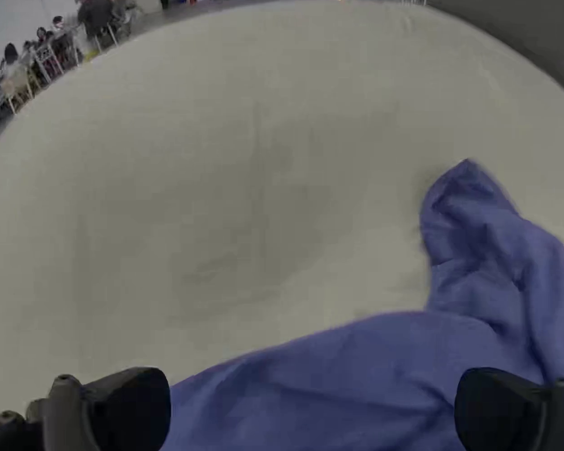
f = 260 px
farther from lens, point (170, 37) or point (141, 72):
Point (170, 37)
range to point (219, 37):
47.2 cm
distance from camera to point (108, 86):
42.7 cm
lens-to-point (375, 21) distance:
48.6 cm
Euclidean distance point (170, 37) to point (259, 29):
28.4 cm
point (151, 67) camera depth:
43.1 cm
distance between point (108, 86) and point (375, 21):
63.4 cm
